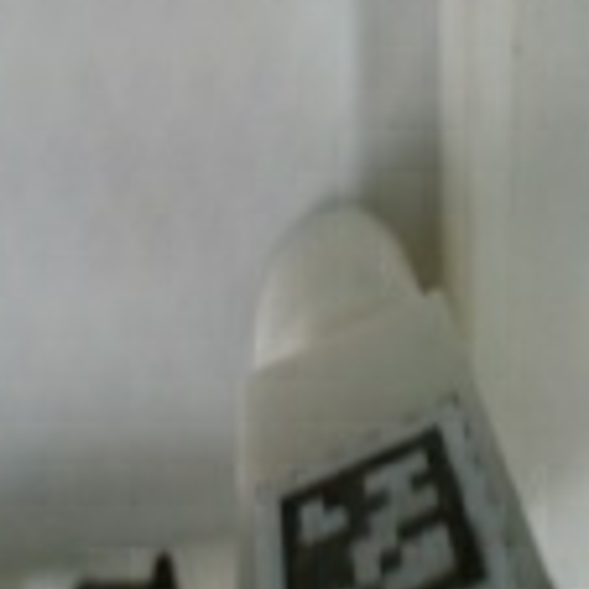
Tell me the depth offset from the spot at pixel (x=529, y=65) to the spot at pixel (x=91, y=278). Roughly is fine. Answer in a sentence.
The spot at pixel (x=91, y=278) sits 3 centimetres further back.
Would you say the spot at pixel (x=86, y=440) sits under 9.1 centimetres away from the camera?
nope
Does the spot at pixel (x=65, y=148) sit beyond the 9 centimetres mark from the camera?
yep
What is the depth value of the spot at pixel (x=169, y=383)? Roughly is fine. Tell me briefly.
16 centimetres or so.
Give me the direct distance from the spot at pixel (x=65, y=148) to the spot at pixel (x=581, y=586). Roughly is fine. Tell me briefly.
Just about 10 centimetres.
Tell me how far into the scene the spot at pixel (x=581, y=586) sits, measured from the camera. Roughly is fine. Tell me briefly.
Approximately 14 centimetres.
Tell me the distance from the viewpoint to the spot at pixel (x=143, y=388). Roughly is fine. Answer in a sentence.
Its depth is about 16 centimetres.
